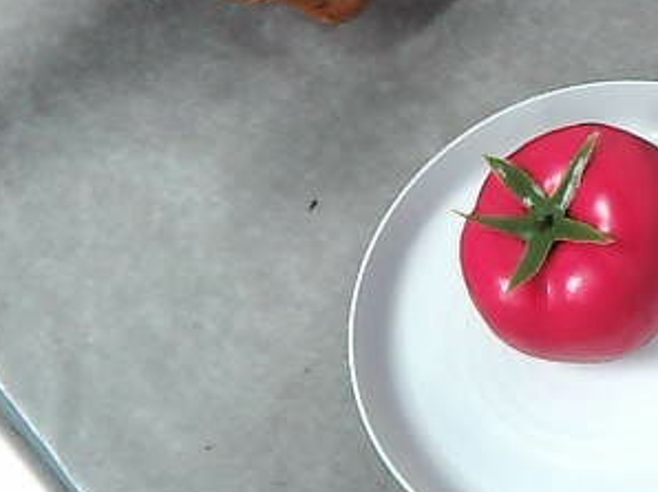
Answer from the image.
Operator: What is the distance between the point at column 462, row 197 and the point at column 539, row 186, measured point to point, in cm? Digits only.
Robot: 8.7
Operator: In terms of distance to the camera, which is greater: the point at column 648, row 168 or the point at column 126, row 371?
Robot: point at column 126, row 371
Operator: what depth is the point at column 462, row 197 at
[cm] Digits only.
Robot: 40.0
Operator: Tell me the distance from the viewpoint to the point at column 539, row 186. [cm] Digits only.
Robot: 31.4
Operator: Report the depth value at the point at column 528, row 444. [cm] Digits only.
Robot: 34.6
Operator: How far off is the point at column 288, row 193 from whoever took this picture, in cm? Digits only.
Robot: 44.7
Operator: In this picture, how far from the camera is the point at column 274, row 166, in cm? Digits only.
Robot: 45.7
